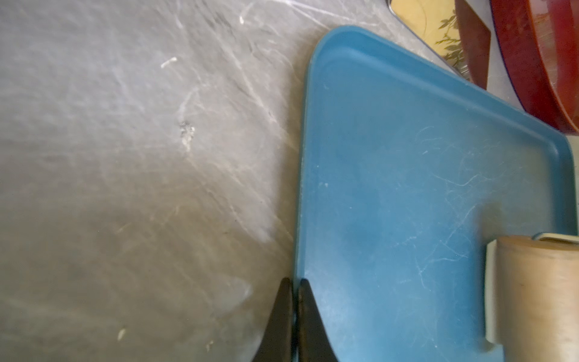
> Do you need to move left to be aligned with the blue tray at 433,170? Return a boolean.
False
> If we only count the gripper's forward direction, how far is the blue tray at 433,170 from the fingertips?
Approximately 6.9 centimetres.
